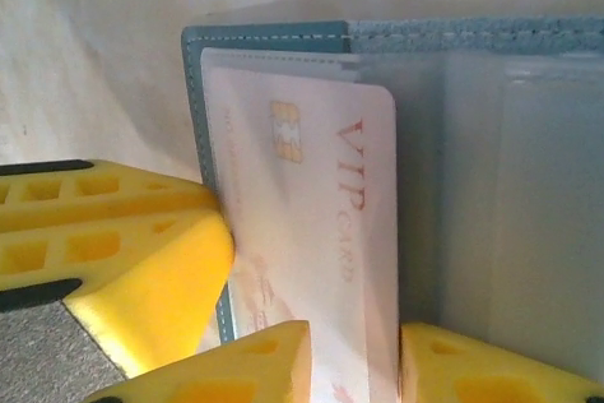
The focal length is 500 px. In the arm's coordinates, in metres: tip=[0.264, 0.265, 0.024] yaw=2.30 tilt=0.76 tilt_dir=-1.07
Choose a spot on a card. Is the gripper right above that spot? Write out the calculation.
Card: pixel (315, 216)
Going straight down, the gripper lands at: (355, 346)
Error right in the image ≈ -0.010 m
Error up in the image ≈ 0.024 m
Image right, in the arm's axes = (cos(yaw), sin(yaw)) = (cos(2.30), sin(2.30)) = (-0.666, 0.746)
Image up, in the arm's axes = (-sin(yaw), cos(yaw)) = (-0.746, -0.666)
Move = error right × image right + error up × image up = -0.010 × (-0.666, 0.746) + 0.024 × (-0.746, -0.666) = (-0.011, -0.023) m
Target = tip + move = (0.264, 0.265) + (-0.011, -0.023) = (0.253, 0.242) m
Length of the move = √((-0.011)² + (-0.023)²) = 0.025 m
Lined up (within 0.02 m)? 0.025 ≥ 0.02, so no
